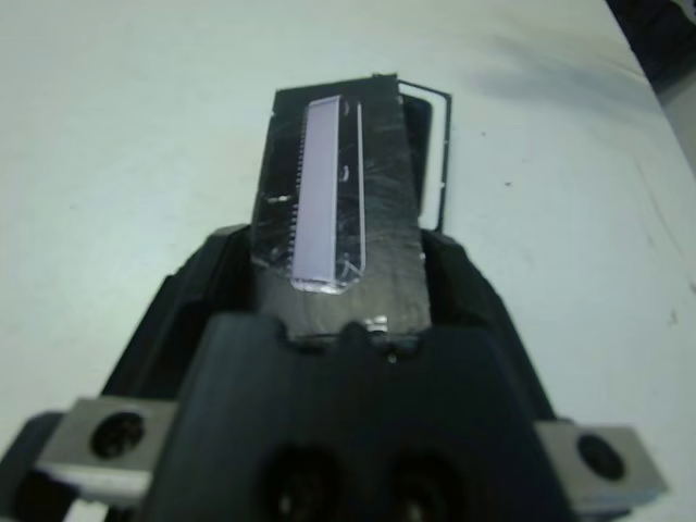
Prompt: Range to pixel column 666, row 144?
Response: 24 centimeters

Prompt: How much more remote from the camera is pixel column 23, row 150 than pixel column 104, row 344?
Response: 4 centimeters

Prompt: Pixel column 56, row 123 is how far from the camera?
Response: 18 centimeters

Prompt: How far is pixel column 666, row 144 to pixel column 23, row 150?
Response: 43 centimeters

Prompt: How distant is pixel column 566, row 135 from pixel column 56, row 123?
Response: 33 centimeters

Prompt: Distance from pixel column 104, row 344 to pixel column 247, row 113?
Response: 15 centimeters

